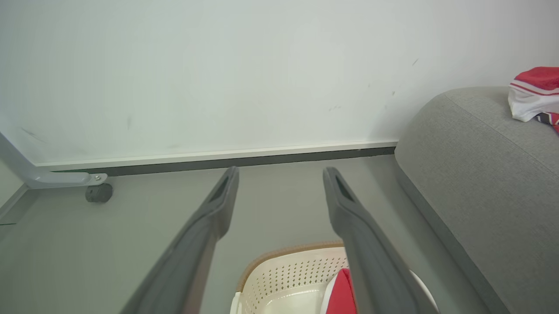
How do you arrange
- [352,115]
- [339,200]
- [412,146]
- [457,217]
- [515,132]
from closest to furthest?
[339,200] < [515,132] < [457,217] < [412,146] < [352,115]

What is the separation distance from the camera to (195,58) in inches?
19.02

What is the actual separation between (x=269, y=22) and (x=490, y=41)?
64.1cm

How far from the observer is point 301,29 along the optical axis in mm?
481

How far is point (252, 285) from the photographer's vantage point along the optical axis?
372mm

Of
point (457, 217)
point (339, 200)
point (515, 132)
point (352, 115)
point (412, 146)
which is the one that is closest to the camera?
point (339, 200)

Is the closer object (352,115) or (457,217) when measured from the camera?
(457,217)

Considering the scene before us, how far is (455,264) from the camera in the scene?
1.704 ft

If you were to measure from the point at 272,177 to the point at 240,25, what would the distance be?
1.412ft

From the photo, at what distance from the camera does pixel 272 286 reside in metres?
0.435

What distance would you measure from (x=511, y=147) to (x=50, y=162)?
1129 mm

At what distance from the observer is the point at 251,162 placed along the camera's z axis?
722 mm

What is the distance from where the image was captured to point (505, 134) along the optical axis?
381mm

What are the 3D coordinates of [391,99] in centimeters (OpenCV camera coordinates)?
(34.1, -20.6, 64.9)

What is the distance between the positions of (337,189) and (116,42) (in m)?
0.580

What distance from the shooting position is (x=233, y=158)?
27.43 inches

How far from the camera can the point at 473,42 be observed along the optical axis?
0.564 meters

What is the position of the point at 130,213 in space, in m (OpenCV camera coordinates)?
(-0.420, 0.133, 0.568)

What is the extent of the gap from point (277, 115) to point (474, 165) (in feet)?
1.565

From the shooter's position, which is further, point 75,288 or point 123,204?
point 123,204

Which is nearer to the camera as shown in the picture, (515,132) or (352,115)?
(515,132)

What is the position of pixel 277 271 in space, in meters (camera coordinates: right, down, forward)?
(-0.009, 0.207, 0.407)

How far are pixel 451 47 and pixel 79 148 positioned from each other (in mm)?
1095
